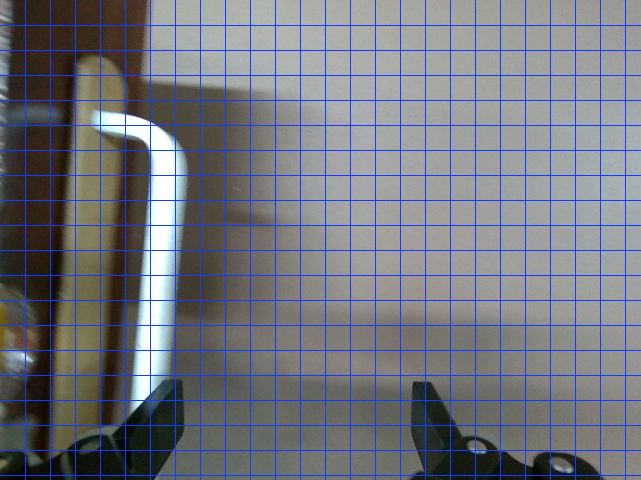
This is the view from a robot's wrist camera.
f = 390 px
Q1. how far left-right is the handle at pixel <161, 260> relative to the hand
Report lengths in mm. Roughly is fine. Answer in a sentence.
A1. Centering the tool tip on the handle at pixel <161, 260> calls for a sideways translation of 59 mm to the left.

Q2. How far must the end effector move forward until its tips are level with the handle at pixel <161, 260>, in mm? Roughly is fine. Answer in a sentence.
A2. The approach-axis offset between the TCP and the handle at pixel <161, 260> is 6 mm.

